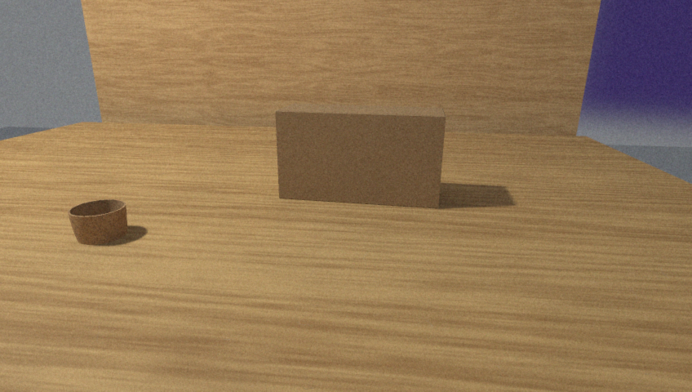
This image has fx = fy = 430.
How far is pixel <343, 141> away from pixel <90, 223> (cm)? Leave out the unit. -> 18.7
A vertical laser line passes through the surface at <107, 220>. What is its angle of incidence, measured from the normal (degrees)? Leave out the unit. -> 87
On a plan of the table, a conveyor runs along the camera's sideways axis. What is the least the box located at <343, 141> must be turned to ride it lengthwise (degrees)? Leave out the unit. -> 10
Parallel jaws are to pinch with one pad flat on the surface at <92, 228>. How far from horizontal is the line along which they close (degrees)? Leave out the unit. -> 5
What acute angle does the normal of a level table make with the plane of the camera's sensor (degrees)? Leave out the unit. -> 19
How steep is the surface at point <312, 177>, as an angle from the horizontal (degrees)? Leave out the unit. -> 90
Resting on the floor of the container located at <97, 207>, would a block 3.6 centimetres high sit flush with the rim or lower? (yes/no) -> no
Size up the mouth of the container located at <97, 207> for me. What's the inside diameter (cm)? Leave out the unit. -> 3.2
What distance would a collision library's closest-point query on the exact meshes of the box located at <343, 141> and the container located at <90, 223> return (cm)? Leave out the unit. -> 11.9
